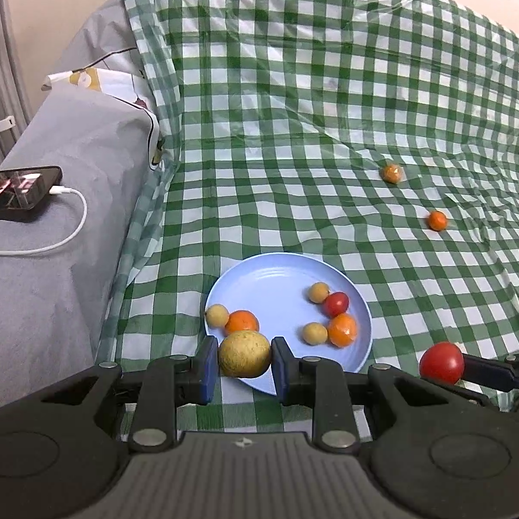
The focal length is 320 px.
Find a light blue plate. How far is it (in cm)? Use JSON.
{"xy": [270, 284], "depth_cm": 41.4}
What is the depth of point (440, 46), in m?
0.522
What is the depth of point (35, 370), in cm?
20.6
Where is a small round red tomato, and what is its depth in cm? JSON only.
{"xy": [443, 360], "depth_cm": 16.5}
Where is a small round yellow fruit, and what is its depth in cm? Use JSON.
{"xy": [244, 351], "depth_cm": 14.0}
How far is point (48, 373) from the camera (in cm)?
21.8
